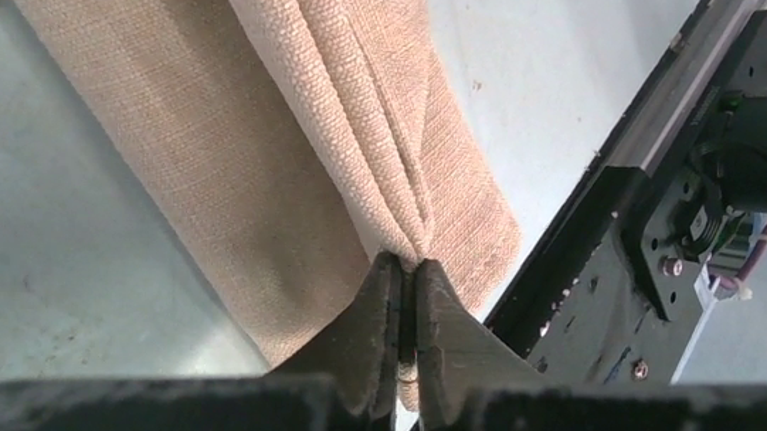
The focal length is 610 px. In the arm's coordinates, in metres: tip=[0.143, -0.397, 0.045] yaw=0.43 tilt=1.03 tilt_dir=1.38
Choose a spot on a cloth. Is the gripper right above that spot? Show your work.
Cloth: pixel (197, 19)
Spot straight below the gripper: (343, 255)
Error right in the image ≈ -0.039 m
Error up in the image ≈ 0.060 m
Image right, in the arm's axes = (cos(yaw), sin(yaw)) = (cos(0.43), sin(0.43)) = (0.909, 0.417)
Image up, in the arm's axes = (-sin(yaw), cos(yaw)) = (-0.417, 0.909)
Move = error right × image right + error up × image up = -0.039 × (0.909, 0.417) + 0.060 × (-0.417, 0.909) = (-0.060, 0.038) m
Goal = tip + move = (0.143, -0.397) + (-0.060, 0.038) = (0.083, -0.359) m
Length of the move = √((-0.060)² + 0.038²) = 0.071 m
Lined up (within 0.02 m)? 0.071 ≥ 0.02, so no
